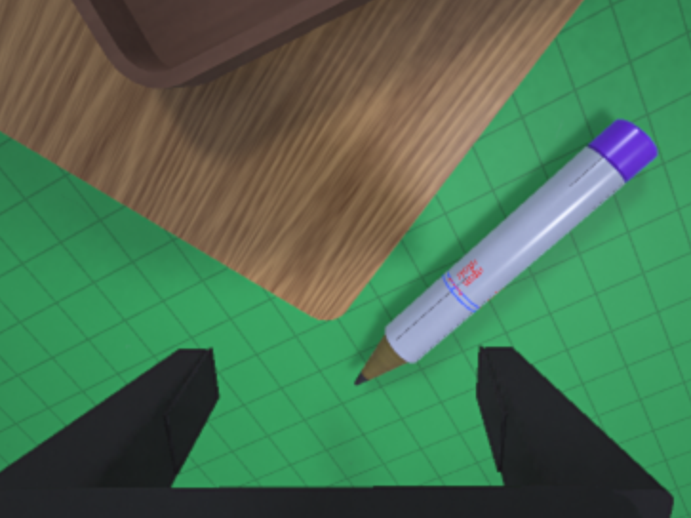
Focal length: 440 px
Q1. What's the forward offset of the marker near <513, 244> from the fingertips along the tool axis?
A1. ~41mm

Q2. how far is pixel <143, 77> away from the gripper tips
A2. ~93mm

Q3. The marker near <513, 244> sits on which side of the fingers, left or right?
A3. right

